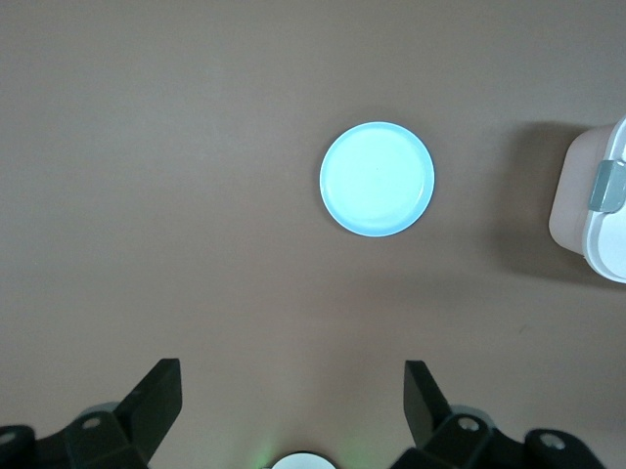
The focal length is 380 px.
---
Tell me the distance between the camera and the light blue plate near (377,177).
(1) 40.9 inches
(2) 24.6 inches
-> 2
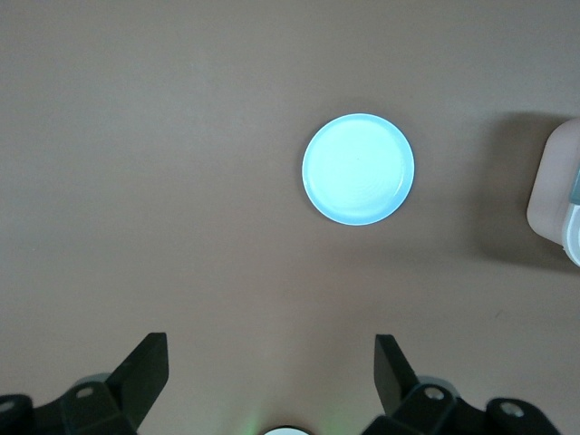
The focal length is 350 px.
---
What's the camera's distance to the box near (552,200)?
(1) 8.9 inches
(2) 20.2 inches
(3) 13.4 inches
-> 2
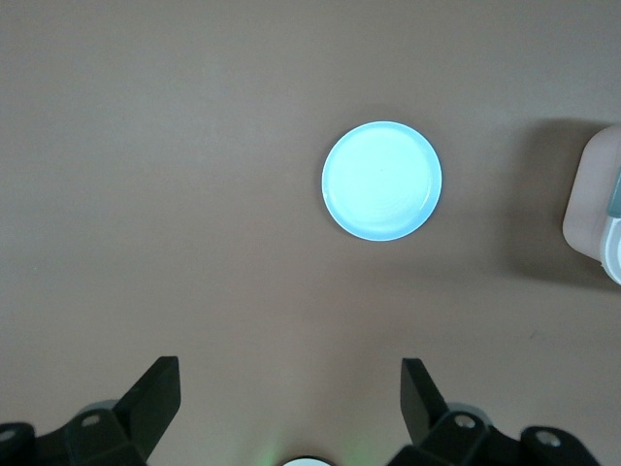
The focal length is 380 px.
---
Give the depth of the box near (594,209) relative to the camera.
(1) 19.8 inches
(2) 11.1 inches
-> 1
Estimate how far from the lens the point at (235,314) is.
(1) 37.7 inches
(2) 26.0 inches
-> 2
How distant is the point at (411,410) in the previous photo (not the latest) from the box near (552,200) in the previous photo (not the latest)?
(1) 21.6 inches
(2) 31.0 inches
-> 1
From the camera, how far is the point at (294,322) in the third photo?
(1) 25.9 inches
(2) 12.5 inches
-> 1
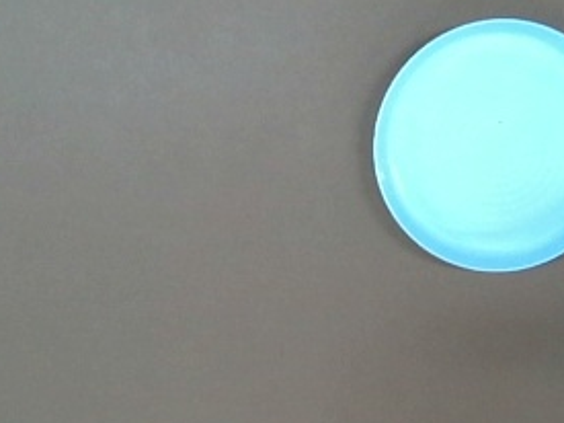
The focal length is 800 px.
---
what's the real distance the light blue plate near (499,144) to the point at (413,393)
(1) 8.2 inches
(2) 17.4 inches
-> 1
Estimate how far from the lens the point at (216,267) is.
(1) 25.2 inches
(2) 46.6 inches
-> 1
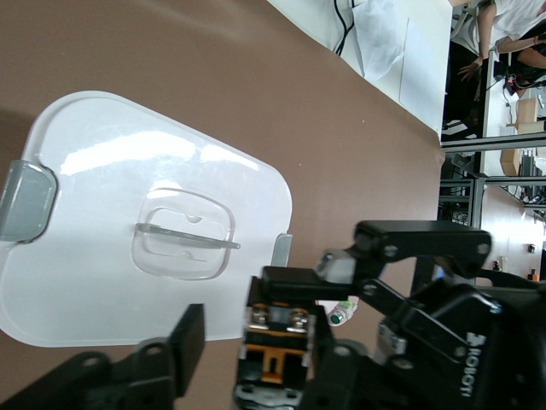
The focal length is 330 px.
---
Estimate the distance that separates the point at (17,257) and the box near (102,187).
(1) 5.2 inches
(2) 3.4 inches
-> 2
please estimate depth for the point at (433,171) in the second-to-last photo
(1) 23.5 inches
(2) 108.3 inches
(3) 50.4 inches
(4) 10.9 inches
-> 1
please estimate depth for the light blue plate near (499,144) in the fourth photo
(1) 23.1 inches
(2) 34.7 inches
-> 1
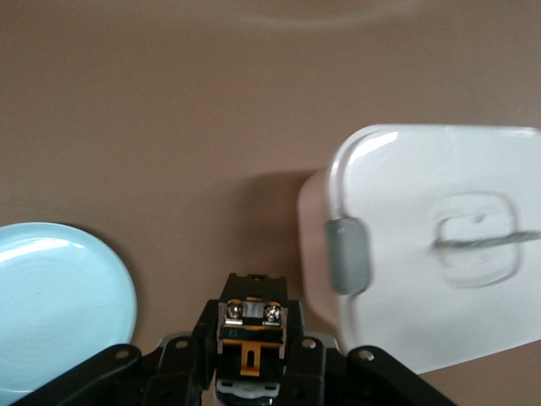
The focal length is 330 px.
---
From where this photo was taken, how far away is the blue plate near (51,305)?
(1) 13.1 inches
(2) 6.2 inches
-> 1
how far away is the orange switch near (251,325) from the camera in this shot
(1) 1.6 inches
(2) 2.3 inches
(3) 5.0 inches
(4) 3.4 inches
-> 3
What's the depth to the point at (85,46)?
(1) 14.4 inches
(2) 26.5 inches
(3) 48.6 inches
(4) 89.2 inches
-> 1
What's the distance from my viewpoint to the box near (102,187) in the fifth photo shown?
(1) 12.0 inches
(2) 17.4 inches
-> 1
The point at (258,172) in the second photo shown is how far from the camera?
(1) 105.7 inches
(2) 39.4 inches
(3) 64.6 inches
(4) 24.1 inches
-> 4
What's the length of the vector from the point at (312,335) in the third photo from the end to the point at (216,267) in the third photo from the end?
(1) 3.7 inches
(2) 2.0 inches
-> 1
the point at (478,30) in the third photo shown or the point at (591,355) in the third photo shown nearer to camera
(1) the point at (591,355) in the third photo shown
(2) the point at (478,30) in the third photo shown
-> 2
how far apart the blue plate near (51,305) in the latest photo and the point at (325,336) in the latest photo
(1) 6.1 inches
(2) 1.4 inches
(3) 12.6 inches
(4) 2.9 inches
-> 3
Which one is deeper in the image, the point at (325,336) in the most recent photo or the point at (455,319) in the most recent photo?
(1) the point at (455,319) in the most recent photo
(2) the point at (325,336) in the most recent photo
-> 1
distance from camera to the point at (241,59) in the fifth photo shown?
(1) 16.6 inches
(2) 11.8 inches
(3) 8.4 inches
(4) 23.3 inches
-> 4
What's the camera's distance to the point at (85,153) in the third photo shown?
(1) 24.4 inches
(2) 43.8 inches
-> 1
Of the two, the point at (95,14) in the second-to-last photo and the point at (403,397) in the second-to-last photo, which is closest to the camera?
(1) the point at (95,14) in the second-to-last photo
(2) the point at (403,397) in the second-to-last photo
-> 2
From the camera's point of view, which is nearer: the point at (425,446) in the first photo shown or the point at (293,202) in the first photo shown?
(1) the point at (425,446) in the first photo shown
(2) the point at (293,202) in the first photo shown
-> 1
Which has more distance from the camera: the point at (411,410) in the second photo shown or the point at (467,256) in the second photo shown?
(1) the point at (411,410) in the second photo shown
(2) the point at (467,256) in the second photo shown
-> 2
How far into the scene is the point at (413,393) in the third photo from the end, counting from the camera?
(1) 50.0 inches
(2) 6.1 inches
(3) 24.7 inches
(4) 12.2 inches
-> 3
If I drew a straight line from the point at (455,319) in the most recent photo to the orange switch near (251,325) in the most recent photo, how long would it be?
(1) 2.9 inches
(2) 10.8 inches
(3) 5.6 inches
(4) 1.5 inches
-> 2
